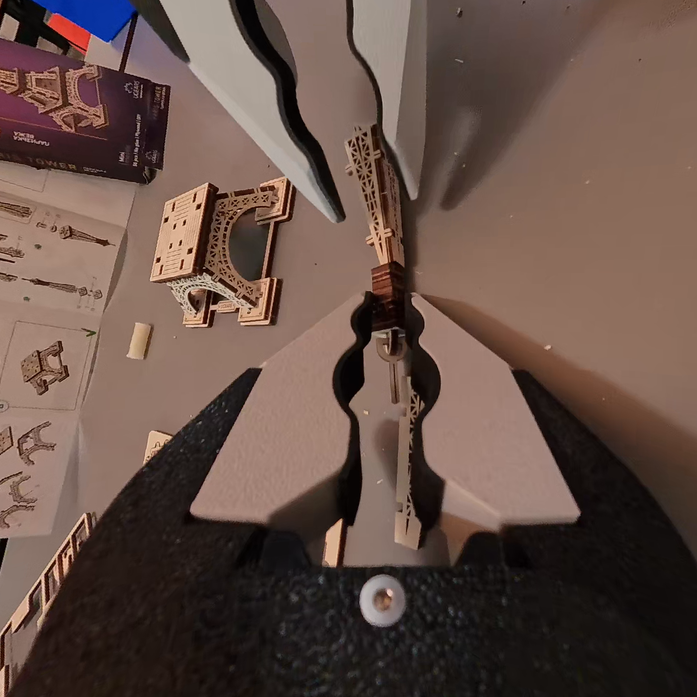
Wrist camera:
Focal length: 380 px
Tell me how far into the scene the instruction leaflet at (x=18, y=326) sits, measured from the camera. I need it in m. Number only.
0.326
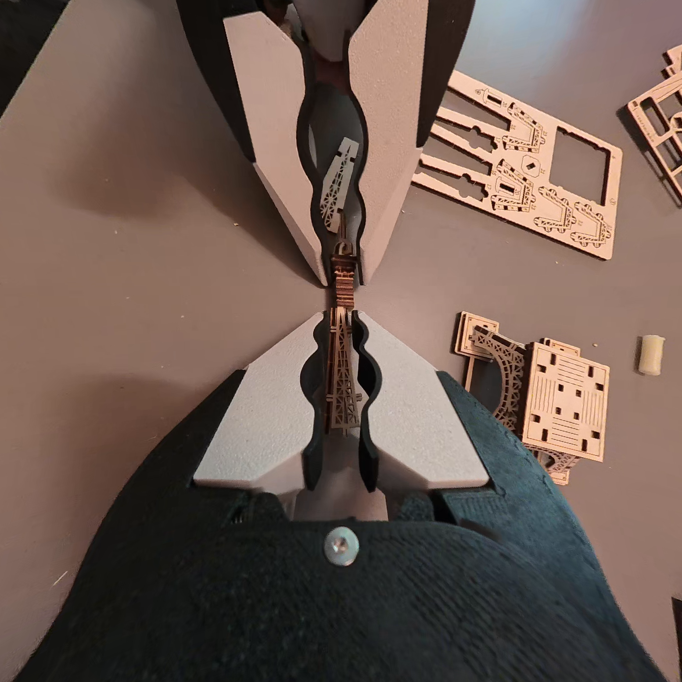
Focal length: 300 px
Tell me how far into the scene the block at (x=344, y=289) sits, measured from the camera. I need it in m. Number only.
0.151
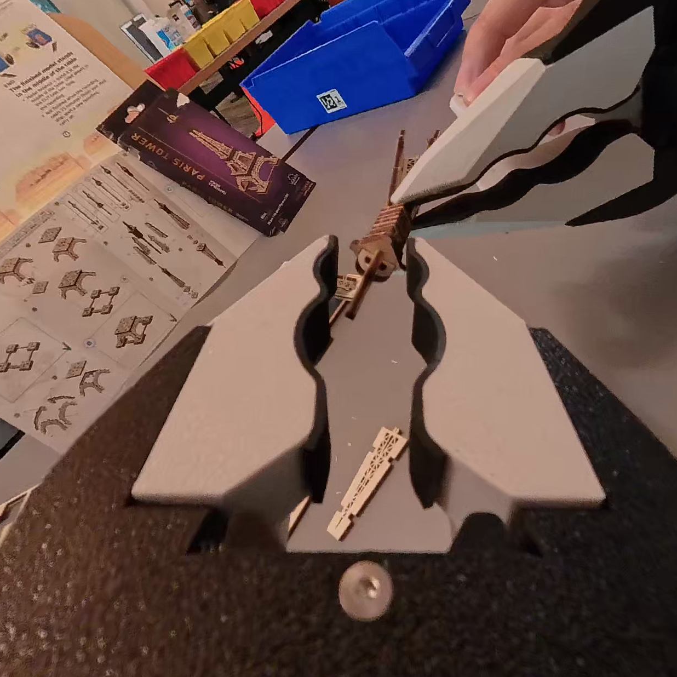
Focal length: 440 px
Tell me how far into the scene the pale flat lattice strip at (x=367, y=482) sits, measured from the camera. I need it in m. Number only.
0.242
